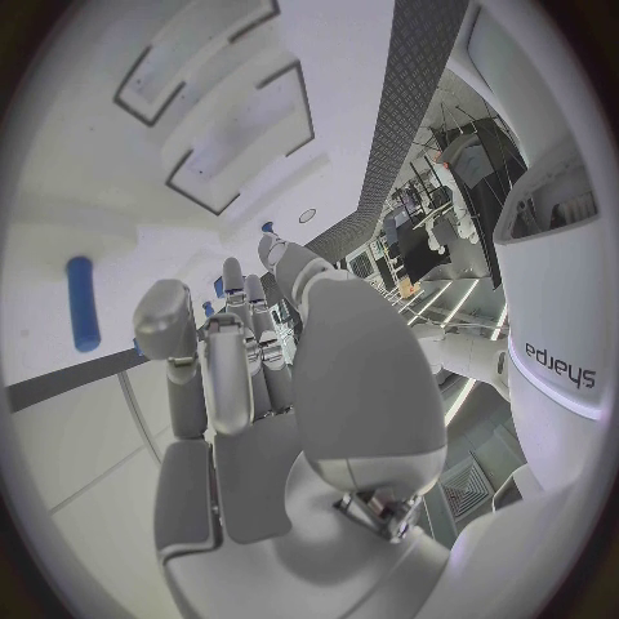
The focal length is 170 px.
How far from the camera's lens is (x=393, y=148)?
0.154 metres

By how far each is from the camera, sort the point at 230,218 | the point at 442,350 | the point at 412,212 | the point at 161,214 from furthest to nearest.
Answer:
1. the point at 412,212
2. the point at 442,350
3. the point at 230,218
4. the point at 161,214

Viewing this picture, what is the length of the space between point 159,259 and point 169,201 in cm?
5.3

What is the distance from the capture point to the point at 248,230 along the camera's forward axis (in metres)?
0.153

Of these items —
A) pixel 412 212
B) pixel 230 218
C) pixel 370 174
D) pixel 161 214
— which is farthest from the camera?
pixel 412 212

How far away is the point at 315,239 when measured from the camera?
300mm

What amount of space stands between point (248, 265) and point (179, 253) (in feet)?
0.346

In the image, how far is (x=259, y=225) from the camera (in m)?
0.155

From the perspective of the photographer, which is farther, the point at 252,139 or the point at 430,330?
the point at 430,330

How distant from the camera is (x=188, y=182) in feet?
0.203

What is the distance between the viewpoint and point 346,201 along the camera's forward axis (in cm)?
22.0

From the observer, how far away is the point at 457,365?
36.0 cm

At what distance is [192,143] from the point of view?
51mm

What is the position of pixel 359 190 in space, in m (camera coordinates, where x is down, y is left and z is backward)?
(-0.130, -0.076, -0.208)

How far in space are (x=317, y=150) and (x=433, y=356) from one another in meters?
0.507

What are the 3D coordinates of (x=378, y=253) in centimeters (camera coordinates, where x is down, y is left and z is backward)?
(-94.5, -158.9, -341.3)

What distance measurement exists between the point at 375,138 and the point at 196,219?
0.171 metres

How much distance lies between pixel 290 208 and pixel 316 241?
0.159 metres

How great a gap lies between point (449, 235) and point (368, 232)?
232.8cm

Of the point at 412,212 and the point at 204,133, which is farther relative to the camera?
the point at 412,212

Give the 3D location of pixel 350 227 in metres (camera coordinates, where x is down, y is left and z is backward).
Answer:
(-0.140, -0.099, -0.348)

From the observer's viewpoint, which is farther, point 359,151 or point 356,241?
point 356,241

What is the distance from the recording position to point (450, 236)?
1.798 metres
